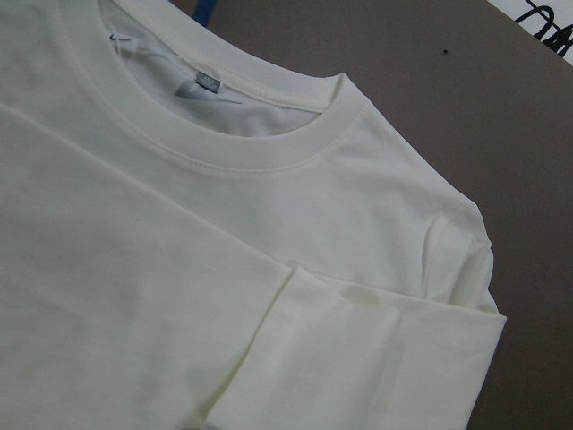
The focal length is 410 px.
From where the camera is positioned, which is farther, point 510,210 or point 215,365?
point 510,210

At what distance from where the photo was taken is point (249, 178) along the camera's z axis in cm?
25.2

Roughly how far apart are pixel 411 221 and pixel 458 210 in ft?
0.153

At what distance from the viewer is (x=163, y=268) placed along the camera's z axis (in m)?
0.222

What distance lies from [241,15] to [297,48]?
0.043 meters

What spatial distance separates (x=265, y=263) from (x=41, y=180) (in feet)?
0.412

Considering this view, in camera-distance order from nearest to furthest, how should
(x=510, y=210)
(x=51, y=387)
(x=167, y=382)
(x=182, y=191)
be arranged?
(x=51, y=387) → (x=167, y=382) → (x=182, y=191) → (x=510, y=210)

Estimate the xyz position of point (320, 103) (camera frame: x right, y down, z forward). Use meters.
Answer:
(0.022, -0.075, 0.283)

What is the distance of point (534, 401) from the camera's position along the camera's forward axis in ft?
1.070

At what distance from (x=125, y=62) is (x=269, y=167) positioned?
0.330ft

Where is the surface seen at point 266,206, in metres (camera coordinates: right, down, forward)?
(-0.013, -0.004, 0.254)

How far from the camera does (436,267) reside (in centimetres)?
30.3

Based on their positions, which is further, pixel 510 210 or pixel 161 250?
pixel 510 210

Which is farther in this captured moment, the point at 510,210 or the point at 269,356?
the point at 510,210

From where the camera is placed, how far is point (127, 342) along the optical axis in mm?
208

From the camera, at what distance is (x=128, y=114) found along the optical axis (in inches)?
8.95

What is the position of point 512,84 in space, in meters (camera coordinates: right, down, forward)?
(0.204, -0.117, 0.374)

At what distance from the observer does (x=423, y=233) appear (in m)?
0.304

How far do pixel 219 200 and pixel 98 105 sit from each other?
82 mm

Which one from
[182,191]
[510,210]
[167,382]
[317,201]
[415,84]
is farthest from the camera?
[510,210]

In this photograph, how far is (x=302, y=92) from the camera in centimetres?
27.9

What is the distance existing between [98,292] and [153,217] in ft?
0.153

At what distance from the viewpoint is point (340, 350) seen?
259 millimetres
